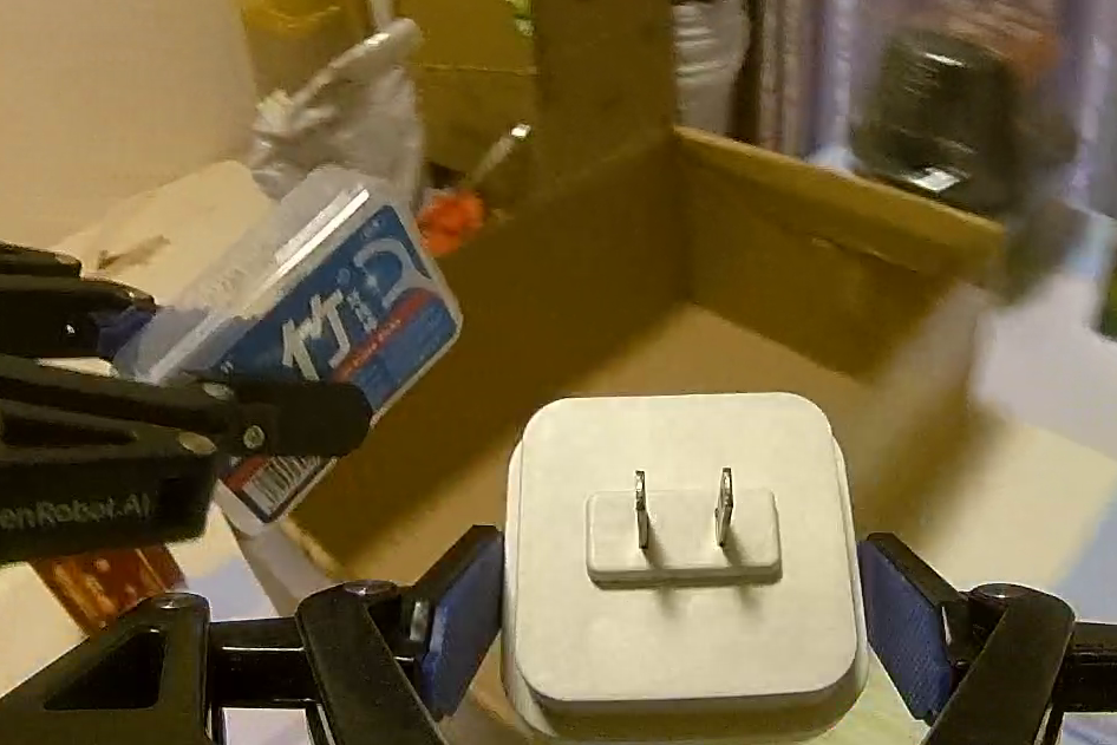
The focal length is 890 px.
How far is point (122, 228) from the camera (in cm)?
132.8
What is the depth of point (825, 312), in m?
0.513
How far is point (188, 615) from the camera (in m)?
0.080
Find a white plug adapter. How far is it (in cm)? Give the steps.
Location: (681, 535)
Edge pixels: (504, 576), (856, 568)
Size in the image = √((856 - 504)² + (576 - 568)²) = 352 px
Actual size ≈ 5.1 cm
Distance = focal length · actual size / size in the image = 890 · 5.1 / 352 = 12.9 cm
